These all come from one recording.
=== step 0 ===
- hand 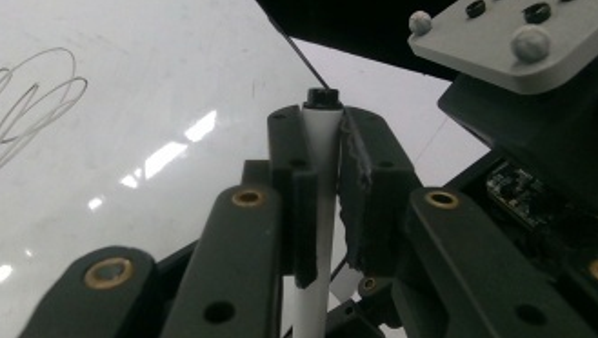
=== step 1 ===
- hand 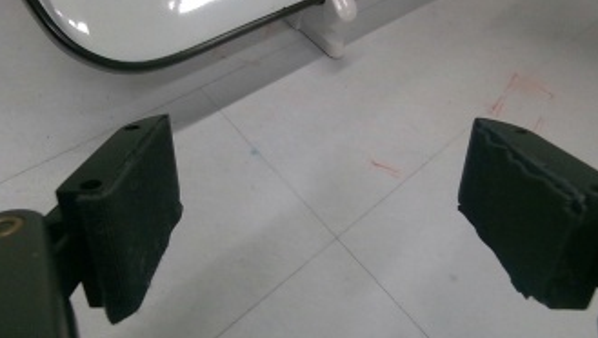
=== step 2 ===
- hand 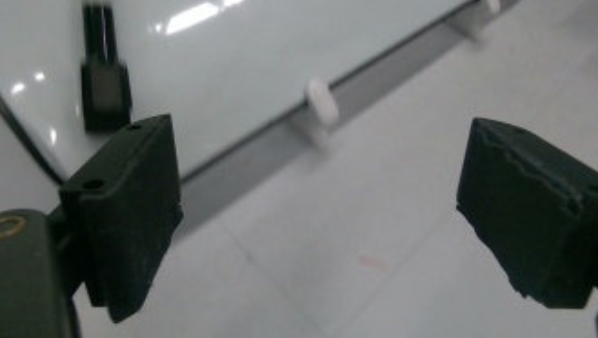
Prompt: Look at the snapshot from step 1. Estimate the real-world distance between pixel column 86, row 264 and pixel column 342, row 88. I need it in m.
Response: Roughly 0.148 m

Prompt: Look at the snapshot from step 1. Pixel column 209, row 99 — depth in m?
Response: Roughly 0.179 m

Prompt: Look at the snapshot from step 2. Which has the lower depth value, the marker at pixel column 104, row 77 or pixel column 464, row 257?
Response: The marker at pixel column 104, row 77

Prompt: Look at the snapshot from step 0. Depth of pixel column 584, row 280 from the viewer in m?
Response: Roughly 0.062 m

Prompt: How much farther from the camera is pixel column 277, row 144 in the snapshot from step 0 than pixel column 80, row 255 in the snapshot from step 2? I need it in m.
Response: 0.025 m

